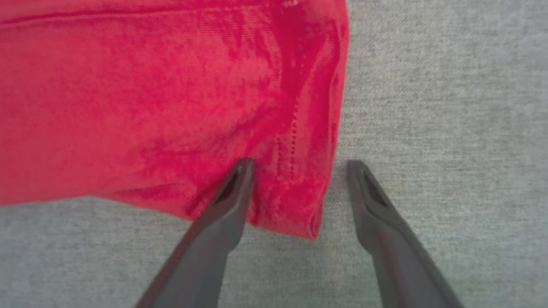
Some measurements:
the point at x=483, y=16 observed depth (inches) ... 3.3
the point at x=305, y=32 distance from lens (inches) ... 3.4
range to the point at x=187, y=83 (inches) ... 3.7
